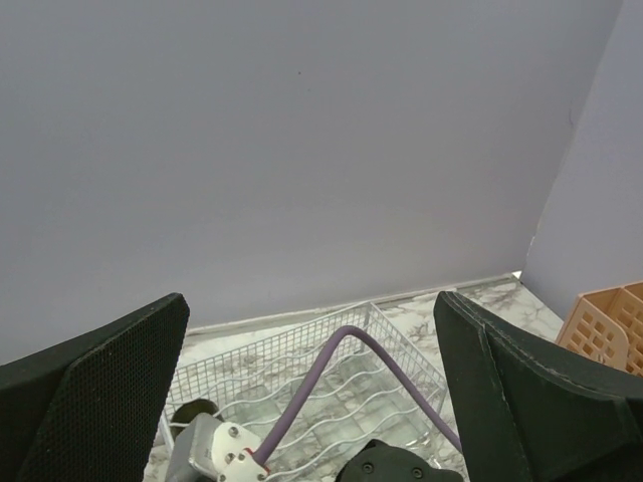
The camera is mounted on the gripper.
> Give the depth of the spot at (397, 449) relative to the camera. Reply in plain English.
The spot at (397, 449) sits about 24.4 centimetres away.
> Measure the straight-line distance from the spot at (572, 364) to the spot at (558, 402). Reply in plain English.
Straight line: 1.5 centimetres.
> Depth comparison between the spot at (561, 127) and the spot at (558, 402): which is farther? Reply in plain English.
Probably the spot at (561, 127).
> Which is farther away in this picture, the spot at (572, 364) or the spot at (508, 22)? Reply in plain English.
The spot at (508, 22) is further away.
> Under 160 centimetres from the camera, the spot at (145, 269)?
yes
